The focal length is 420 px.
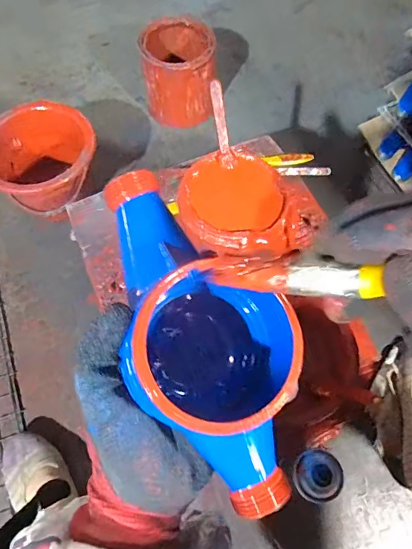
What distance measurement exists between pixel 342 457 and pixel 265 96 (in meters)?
0.841

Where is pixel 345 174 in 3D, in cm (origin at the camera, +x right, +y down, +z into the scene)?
(33.0, -23.7, 99.4)

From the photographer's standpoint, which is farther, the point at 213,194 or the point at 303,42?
the point at 303,42

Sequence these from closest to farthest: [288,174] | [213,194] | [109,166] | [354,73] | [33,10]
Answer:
[213,194], [288,174], [109,166], [354,73], [33,10]

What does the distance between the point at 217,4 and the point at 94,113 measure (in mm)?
527

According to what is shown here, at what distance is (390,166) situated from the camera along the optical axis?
2.759 feet

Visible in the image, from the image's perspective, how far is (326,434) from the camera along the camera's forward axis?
716 millimetres

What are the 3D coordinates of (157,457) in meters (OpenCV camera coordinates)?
(-0.026, 0.098, 0.225)

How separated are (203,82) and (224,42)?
0.266 metres

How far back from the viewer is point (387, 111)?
2.402ft

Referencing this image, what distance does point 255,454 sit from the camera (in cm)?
22.5

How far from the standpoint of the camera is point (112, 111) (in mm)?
1090

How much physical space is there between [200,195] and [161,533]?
410 millimetres

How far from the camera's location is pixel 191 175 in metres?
0.568

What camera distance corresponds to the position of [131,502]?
219 millimetres

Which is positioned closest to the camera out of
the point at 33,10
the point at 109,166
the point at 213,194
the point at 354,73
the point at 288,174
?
the point at 213,194

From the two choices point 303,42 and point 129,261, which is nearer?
point 129,261

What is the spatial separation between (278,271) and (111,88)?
1.105 meters

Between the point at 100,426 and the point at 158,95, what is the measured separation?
896 mm

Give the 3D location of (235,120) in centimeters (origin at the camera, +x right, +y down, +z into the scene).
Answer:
(7.4, -38.9, 105.7)

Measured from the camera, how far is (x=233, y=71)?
1.084m

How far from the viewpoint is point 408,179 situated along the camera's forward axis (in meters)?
0.771

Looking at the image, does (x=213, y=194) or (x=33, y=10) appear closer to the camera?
(x=213, y=194)
